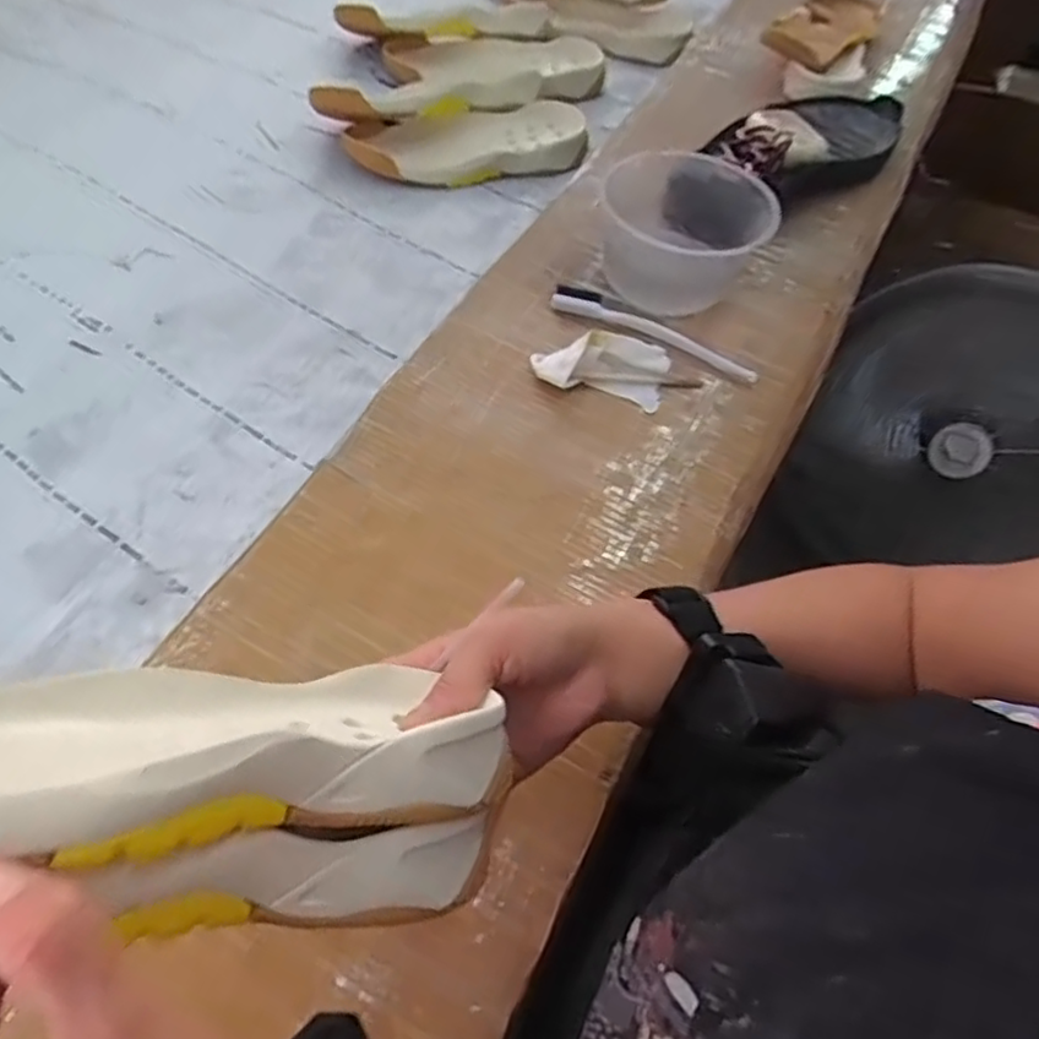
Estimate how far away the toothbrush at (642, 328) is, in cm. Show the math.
Edge pixels: (553, 292), (756, 372)
True size parallel to the image plane ≈ 17.5 cm
Size in pixels = √((756 − 553)² + (372 − 292)²) = 218 px
Focal length ≈ 770 px
Depth = focal length × true size / size in pixels = 770 × 17.5 / 218 = 61.8 cm
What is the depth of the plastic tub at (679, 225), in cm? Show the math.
Edge pixels: (600, 221), (781, 221)
True size parallel to the image plane ≈ 15.0 cm
Size in pixels = 781 − 600 = 181 px
Depth = focal length × true size / size in pixels = 770 × 15.0 / 181 = 63.8 cm
